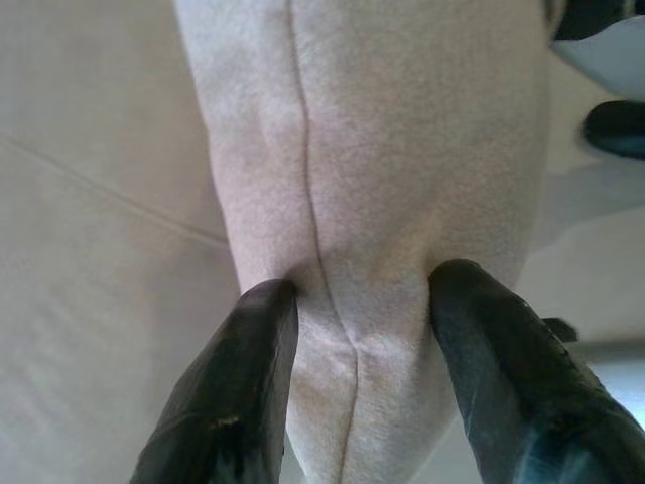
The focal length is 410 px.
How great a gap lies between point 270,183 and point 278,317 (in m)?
0.031

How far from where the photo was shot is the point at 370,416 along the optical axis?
10.4cm

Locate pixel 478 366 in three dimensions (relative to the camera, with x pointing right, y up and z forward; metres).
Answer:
(0.026, -0.021, 0.071)

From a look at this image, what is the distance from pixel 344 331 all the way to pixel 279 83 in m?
0.055

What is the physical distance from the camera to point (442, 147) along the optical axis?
8.6cm

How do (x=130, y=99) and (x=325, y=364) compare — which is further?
(x=130, y=99)

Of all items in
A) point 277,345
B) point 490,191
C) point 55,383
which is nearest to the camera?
point 277,345

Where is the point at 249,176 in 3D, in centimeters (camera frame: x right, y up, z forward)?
(-1.8, 1.5, 9.7)

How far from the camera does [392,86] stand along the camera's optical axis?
0.078 m

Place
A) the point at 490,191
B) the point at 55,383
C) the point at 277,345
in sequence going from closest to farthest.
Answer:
the point at 277,345, the point at 490,191, the point at 55,383

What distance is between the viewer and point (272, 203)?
0.305 feet

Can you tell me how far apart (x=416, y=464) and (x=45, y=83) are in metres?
0.377

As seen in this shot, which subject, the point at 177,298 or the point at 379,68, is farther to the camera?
the point at 177,298

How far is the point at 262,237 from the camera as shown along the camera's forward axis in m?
0.099

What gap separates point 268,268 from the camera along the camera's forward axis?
10.1 cm

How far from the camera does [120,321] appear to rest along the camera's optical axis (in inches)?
11.67

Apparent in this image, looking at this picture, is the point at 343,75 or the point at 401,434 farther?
the point at 401,434

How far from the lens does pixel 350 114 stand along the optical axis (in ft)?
0.255

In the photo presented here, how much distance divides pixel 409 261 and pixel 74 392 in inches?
12.16

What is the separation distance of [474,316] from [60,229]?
1.058 ft

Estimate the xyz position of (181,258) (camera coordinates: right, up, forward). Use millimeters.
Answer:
(-105, -12, 302)

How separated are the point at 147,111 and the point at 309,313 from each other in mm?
261

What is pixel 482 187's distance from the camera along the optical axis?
0.310 ft
